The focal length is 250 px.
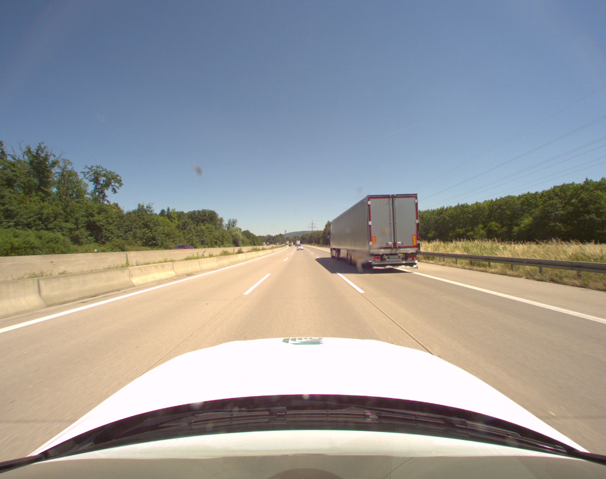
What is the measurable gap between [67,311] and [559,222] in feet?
356

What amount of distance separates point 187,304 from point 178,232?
65.2 metres

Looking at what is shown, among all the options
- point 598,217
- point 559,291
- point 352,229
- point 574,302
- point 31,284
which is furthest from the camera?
point 598,217

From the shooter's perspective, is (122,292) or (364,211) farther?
(364,211)

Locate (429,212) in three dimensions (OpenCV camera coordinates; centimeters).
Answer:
(588, -126, 1173)

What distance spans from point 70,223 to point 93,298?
40.5m

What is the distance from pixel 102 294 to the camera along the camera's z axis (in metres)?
8.43

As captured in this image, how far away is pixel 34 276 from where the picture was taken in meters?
8.12

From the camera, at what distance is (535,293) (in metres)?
6.90

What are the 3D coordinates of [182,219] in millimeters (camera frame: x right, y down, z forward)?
(-34831, -5725, 71474)

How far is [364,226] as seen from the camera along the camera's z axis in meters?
13.5

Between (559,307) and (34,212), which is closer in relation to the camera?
(559,307)

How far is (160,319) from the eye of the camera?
5.16 m

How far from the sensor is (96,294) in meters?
8.31

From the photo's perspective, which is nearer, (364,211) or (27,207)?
(364,211)

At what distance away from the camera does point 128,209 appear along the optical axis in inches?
2010

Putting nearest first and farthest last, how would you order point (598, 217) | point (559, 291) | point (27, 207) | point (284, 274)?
point (559, 291)
point (284, 274)
point (27, 207)
point (598, 217)

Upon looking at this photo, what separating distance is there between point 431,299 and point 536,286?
14.2 feet

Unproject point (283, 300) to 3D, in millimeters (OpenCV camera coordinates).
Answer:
(-527, 1624, 6697)

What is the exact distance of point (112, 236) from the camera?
44120 millimetres

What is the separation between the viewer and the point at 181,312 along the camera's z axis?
18.7ft

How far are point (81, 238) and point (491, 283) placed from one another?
50819 millimetres

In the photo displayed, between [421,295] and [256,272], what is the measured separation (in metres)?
9.46
